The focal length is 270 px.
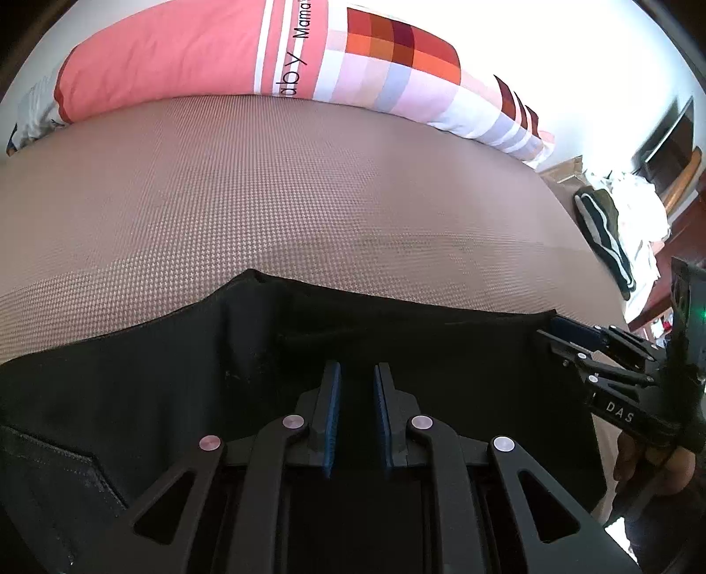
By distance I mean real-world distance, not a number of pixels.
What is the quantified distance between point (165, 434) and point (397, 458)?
0.09 metres

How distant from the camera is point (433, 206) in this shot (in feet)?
0.78

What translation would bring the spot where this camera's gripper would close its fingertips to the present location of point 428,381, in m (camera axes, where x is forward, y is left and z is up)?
(0.016, -0.043, -0.013)

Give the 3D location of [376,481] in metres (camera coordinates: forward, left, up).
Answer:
(0.111, -0.011, -0.090)

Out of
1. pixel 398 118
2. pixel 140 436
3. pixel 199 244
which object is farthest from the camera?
pixel 398 118

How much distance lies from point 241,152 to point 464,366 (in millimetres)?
241

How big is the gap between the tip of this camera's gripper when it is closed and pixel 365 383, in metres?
0.01

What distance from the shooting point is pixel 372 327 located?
0.14 metres

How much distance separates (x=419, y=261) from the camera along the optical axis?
0.20 meters

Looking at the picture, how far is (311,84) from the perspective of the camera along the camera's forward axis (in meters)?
0.25

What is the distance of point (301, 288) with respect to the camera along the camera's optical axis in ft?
0.44

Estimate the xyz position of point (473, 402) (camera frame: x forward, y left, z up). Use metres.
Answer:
(0.155, -0.077, -0.067)

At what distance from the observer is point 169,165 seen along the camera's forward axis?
165 millimetres

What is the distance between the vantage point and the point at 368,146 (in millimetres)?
259

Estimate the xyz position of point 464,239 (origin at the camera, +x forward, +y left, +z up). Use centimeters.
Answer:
(23.1, -10.2, 5.4)

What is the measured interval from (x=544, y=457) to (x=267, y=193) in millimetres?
298

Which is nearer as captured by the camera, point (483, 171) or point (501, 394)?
point (501, 394)

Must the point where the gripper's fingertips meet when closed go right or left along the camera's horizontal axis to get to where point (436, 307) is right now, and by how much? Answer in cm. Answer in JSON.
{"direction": "right", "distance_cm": 5.4}

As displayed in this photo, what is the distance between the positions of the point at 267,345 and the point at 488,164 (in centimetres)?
43.7

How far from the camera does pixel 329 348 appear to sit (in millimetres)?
131

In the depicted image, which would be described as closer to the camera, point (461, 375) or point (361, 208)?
point (461, 375)

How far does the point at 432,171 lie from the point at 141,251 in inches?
11.42

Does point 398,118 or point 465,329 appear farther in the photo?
point 398,118

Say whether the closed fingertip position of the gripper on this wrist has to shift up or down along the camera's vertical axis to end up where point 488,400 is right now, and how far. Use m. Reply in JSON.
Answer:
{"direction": "down", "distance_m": 0.036}

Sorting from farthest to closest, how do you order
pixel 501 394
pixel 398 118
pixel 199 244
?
1. pixel 398 118
2. pixel 501 394
3. pixel 199 244

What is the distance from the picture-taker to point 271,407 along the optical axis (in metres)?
0.11

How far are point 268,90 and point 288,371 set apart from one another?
32.2 centimetres
